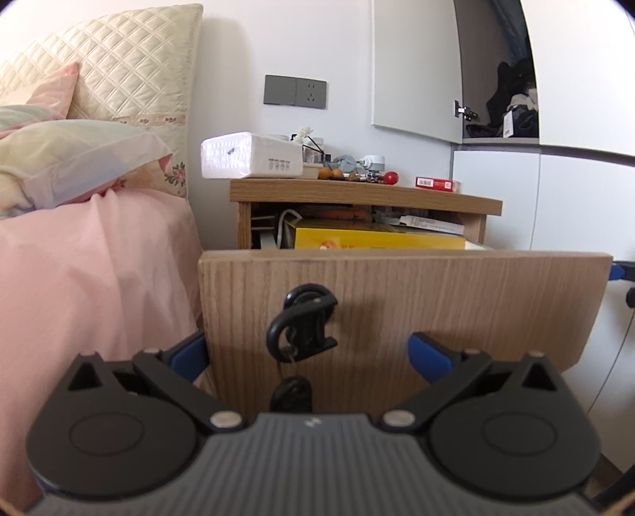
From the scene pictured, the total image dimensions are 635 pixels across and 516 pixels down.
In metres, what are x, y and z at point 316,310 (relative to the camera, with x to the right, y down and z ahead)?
(0.000, 0.018, 0.113)

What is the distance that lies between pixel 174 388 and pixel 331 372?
0.277 feet

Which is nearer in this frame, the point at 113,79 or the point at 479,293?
the point at 479,293

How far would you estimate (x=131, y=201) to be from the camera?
0.987ft

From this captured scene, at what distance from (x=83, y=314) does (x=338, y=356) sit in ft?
0.415

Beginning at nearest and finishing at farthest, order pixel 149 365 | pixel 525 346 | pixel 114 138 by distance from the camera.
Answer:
pixel 149 365 → pixel 525 346 → pixel 114 138

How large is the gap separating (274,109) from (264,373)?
749 mm

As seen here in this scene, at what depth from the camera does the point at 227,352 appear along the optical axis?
0.398ft

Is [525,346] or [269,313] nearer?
[269,313]

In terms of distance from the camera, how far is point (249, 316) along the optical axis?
12.0 cm

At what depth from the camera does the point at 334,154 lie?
79.8 centimetres

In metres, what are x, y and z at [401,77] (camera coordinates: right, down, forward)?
(0.267, -0.580, 0.755)

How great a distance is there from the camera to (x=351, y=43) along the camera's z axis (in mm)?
698

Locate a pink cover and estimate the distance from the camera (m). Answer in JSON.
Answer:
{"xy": [91, 270], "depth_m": 0.132}

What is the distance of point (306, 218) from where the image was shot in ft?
1.356

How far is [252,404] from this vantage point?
128mm

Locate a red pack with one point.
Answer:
(435, 183)

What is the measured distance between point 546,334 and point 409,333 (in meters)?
0.126

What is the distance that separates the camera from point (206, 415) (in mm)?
61
